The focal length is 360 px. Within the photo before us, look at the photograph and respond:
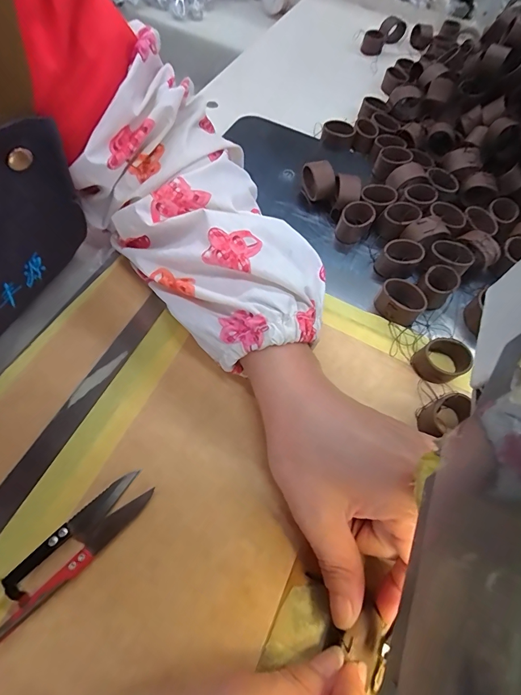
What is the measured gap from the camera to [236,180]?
0.722 ft

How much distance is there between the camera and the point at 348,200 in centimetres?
29.3

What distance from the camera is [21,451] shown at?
195 millimetres

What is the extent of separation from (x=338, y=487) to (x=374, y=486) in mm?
16

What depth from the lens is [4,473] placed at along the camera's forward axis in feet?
0.621

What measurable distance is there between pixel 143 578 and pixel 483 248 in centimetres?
30.9

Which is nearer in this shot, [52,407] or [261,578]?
[261,578]

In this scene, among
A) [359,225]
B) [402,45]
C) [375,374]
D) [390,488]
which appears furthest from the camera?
[402,45]

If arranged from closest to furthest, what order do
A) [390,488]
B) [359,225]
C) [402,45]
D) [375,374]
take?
[390,488] → [375,374] → [359,225] → [402,45]

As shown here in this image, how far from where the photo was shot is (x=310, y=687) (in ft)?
0.468

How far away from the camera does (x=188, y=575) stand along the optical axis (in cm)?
17.8

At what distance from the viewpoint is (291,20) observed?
0.556m

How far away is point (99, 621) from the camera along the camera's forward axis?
0.543 ft

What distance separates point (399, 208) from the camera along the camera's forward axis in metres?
0.293

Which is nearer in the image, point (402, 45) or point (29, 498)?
point (29, 498)

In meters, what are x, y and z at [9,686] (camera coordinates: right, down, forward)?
(-0.104, 0.141, 0.151)

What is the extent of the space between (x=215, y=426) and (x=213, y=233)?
0.110 meters

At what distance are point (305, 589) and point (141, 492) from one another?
0.096 meters

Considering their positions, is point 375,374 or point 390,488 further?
point 375,374

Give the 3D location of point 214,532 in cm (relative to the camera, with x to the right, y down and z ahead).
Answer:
(-2.4, 9.6, 19.0)

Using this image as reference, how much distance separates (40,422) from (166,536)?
9.4cm

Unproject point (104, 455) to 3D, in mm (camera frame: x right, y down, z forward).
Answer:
(-85, 59, 199)

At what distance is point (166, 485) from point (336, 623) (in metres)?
0.104
